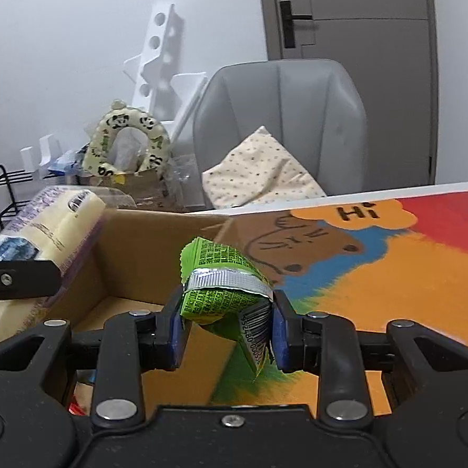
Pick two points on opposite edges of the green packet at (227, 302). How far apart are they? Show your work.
True size ≈ 2.7 cm
Edges: (206, 329), (255, 267)
Size in the image = √((255 - 206)² + (329 - 267)²) = 79 px
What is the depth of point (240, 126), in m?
1.094
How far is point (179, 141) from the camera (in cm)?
187.3
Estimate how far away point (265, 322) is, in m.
0.124
